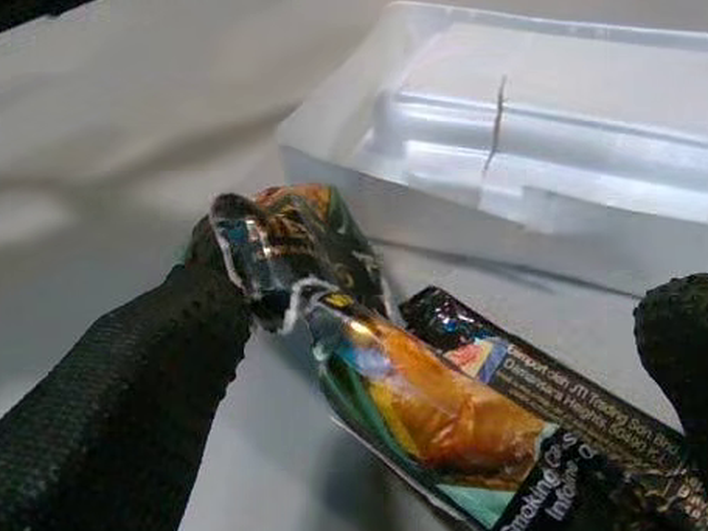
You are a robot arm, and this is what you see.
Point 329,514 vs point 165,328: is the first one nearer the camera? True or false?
False
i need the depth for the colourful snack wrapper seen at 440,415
10.6 cm
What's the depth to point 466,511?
10.3 cm
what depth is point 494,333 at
13.3 cm
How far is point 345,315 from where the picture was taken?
11.2 cm
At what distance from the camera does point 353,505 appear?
12.5 cm
